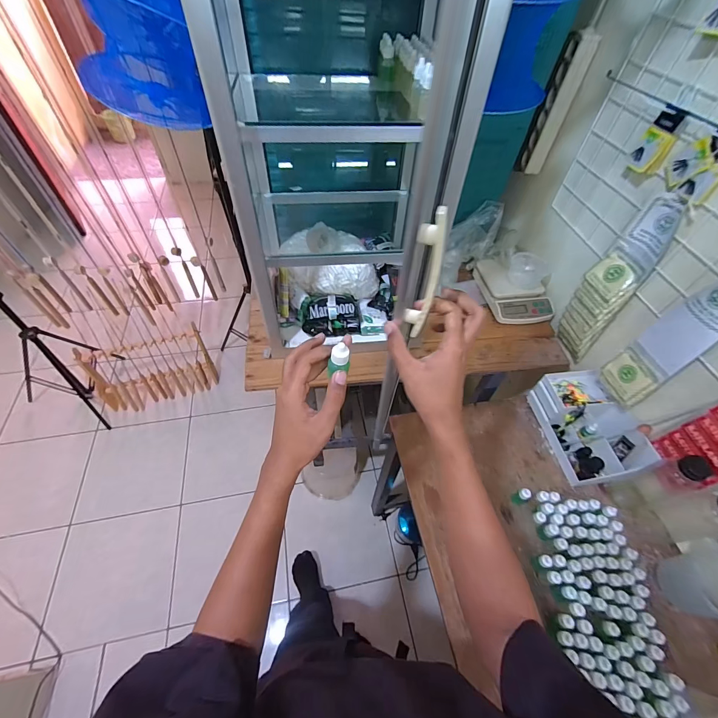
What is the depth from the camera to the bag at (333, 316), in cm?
79.1
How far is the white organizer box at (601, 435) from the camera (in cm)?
76.9
